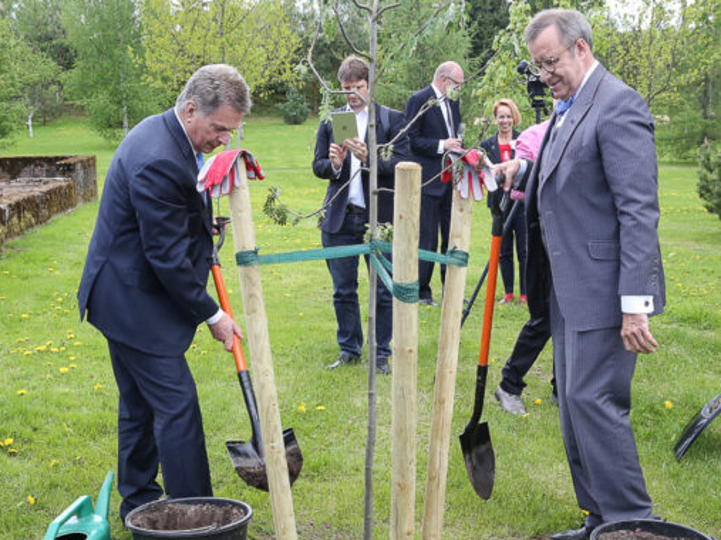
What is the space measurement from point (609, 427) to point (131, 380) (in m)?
2.01

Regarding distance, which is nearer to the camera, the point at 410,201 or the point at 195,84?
the point at 410,201

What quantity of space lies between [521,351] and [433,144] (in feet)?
9.79

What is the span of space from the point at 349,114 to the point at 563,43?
3.35 ft

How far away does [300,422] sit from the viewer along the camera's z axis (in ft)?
16.6

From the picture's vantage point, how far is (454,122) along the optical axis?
25.0ft

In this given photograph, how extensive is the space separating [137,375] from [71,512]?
1.91ft

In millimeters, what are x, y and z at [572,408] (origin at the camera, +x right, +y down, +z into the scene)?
(877, 573, 3320)

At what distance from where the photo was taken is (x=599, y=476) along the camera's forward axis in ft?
10.7

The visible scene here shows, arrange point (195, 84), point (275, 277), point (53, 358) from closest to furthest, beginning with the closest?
point (195, 84), point (53, 358), point (275, 277)

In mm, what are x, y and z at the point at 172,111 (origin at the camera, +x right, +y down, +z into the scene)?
(-749, -634, 3272)

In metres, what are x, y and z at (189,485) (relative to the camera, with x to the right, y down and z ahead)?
(-0.70, 0.89, 3.38)

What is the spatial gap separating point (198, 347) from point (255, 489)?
282cm

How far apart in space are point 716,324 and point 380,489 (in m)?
4.81

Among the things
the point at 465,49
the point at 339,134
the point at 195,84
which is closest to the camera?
the point at 195,84

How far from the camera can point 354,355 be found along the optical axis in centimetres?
637

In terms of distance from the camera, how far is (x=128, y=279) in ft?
10.7

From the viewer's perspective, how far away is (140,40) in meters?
40.3

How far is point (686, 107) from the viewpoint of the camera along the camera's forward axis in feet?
102

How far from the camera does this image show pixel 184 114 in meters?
3.20

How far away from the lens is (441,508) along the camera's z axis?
2.86 m

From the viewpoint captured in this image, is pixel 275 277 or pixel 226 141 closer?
pixel 226 141

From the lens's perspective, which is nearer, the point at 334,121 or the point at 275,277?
the point at 334,121
